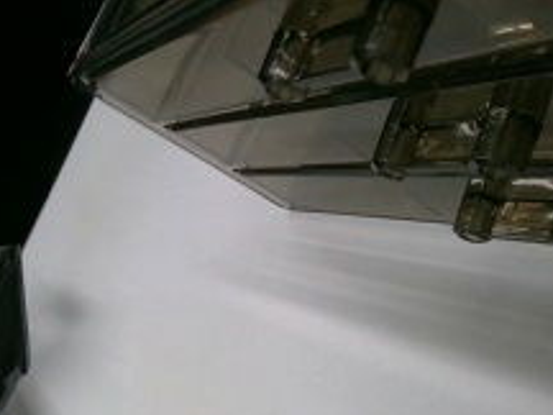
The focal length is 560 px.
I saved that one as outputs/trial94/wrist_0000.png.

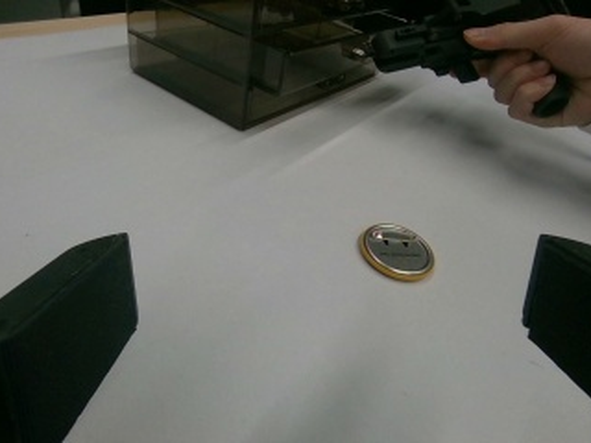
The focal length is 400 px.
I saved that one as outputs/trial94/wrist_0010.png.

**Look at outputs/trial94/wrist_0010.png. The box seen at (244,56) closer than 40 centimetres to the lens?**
yes

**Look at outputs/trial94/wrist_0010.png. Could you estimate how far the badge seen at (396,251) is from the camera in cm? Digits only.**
23.1

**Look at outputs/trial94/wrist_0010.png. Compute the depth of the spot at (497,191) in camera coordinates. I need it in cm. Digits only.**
31.5

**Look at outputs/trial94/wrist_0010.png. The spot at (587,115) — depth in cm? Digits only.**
30.7

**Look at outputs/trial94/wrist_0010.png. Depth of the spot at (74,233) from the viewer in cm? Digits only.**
20.1

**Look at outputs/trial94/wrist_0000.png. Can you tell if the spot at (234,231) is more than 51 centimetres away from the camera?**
no

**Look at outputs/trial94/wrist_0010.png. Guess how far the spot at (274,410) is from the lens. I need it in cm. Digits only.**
15.4

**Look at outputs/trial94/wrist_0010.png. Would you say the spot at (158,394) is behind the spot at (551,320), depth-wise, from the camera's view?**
yes

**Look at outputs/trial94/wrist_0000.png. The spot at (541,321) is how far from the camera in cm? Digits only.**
13.9

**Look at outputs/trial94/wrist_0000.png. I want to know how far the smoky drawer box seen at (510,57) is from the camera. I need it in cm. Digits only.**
8.9

